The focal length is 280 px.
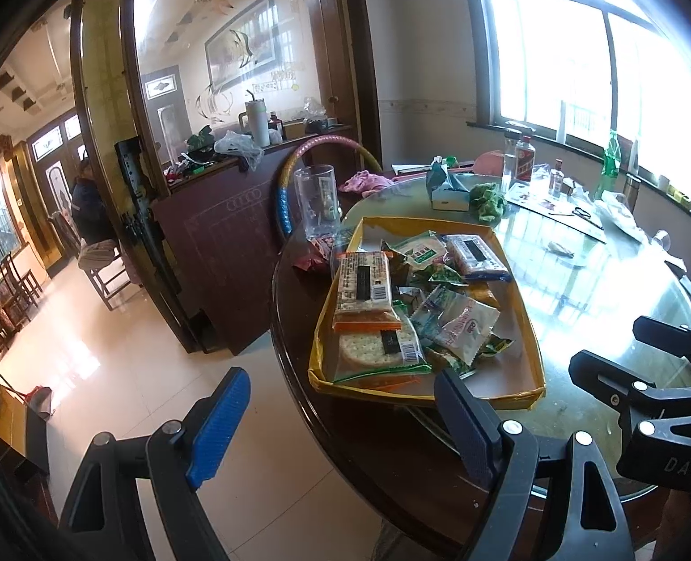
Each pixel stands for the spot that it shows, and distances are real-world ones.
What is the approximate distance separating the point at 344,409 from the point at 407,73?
84.20 inches

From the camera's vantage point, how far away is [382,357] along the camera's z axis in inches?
9.11

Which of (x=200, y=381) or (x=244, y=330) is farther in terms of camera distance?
(x=244, y=330)

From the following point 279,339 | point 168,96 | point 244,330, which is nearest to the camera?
point 279,339

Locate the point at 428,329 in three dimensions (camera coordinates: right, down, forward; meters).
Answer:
(0.085, 0.050, 0.272)

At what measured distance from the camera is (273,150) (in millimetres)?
1260

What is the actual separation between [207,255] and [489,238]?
3.738 ft

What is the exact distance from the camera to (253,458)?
862mm

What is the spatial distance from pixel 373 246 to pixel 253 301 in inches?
42.22

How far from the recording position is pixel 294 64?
1265 mm

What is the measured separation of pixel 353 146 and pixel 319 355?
1581 millimetres

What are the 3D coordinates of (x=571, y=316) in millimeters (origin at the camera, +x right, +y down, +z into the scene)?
(354, 49, 322)

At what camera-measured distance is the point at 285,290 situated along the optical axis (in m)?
0.448

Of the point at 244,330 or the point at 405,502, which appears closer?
the point at 405,502

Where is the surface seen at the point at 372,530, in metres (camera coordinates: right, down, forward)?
(0.092, 0.815, 0.621)

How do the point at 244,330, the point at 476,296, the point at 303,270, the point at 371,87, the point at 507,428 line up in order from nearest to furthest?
1. the point at 507,428
2. the point at 476,296
3. the point at 303,270
4. the point at 244,330
5. the point at 371,87

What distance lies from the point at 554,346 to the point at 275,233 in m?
1.319

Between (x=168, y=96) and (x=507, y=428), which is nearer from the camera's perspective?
(x=507, y=428)

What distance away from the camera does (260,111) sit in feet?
3.731

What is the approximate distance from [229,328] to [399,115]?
1.869 m

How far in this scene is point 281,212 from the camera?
52.12 inches

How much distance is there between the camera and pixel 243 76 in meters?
1.080

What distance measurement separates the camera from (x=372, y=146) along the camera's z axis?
1.856m
